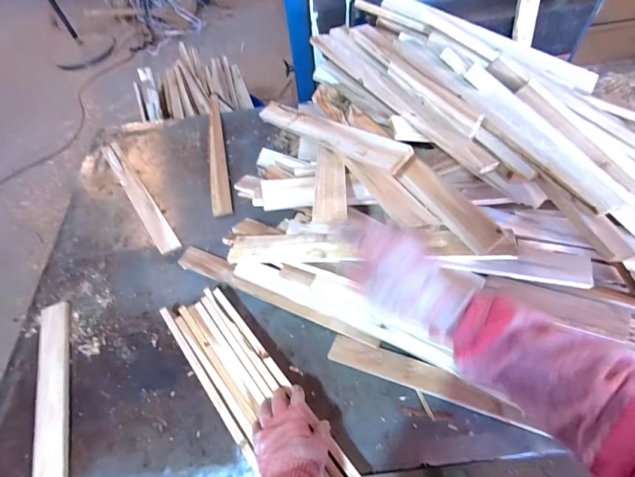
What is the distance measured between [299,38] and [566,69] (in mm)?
652

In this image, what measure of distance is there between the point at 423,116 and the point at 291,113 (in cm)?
30.9

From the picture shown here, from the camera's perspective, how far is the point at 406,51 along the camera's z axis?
0.688 m

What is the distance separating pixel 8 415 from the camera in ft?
2.144

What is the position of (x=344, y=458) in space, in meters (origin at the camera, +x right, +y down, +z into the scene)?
(0.041, 0.341, 0.532)

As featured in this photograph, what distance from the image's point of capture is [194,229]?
33.94 inches

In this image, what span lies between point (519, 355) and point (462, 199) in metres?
0.270

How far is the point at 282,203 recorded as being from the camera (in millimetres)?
558

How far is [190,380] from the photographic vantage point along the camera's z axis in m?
0.668

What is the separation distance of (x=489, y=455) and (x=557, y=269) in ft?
1.031

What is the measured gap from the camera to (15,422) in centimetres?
65.2

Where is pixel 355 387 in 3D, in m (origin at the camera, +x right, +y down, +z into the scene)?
(0.070, 0.275, 0.634)

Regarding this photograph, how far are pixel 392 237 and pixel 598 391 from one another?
214 millimetres

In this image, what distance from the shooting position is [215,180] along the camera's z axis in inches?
36.74

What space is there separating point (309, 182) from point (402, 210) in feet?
0.581

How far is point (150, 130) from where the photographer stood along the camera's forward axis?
3.792 ft

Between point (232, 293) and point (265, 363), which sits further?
point (232, 293)

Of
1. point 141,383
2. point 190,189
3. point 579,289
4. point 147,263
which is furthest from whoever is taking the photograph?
point 190,189

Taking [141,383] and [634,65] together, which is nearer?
[141,383]

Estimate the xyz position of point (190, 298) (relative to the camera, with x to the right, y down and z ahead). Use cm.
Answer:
(-28.2, 13.3, 76.6)

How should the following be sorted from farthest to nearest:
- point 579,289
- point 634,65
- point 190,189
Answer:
1. point 634,65
2. point 190,189
3. point 579,289

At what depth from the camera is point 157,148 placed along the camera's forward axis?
1067 millimetres

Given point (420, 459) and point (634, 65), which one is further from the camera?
point (634, 65)
